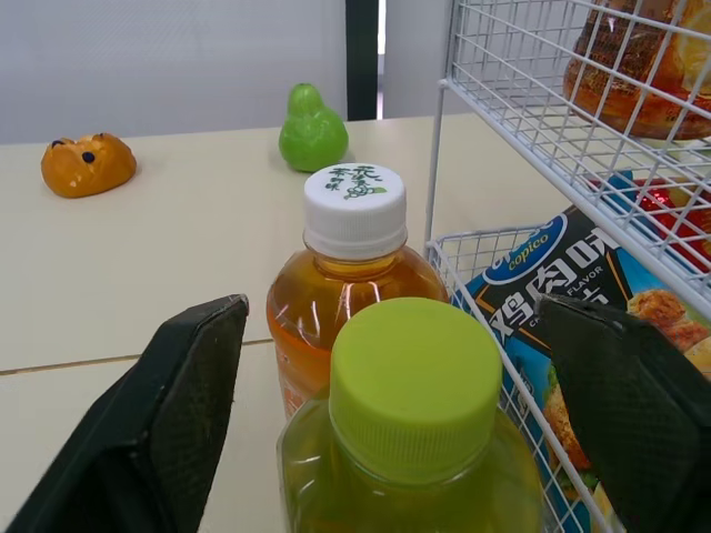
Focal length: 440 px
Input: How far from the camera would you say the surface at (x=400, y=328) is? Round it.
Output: 8 cm
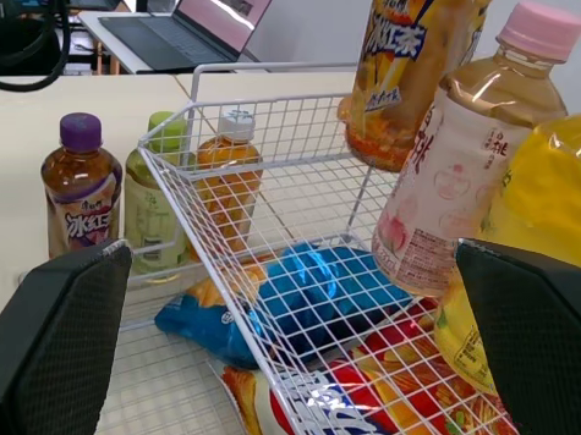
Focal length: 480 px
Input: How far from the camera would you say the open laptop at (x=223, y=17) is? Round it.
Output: 124 cm
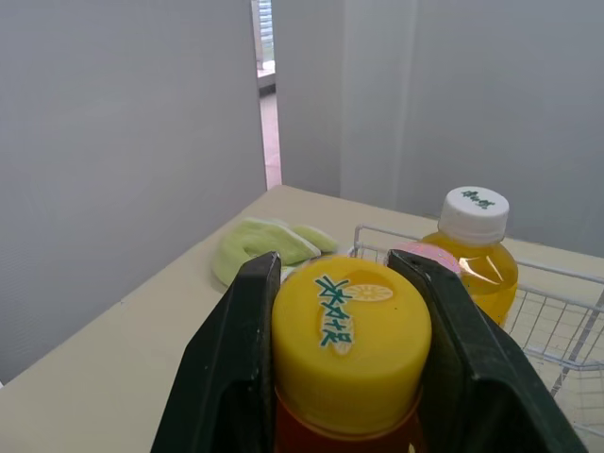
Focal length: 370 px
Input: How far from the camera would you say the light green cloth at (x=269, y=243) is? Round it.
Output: 60 cm
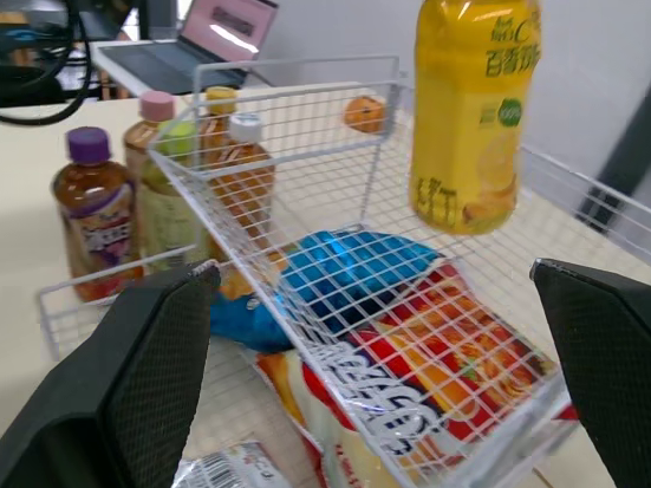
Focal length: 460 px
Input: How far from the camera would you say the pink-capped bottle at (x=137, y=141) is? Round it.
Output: 42 cm
